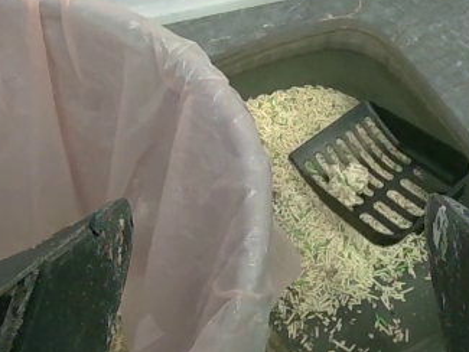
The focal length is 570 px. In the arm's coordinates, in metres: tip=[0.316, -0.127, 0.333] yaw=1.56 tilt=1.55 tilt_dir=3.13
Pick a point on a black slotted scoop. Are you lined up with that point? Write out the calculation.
Black slotted scoop: pixel (381, 196)
Going straight down, the gripper lands at: (269, 297)
Gap right in the image ≈ 0.090 m
Gap up in the image ≈ 0.162 m
Image right, in the arm's axes = (cos(yaw), sin(yaw)) = (cos(1.56), sin(1.56)) = (0.011, 1.000)
Image up, in the arm's axes = (-sin(yaw), cos(yaw)) = (-1.000, 0.011)
Move = gap right × image right + gap up × image up = 0.090 × (0.011, 1.000) + 0.162 × (-1.000, 0.011) = (-0.161, 0.092) m
Target = tip + move = (0.316, -0.127) + (-0.161, 0.092) = (0.155, -0.035) m
Distance to move = √((-0.161)² + 0.092²) = 0.185 m
Lined up (within 0.02 m)? 0.185 ≥ 0.02, so no
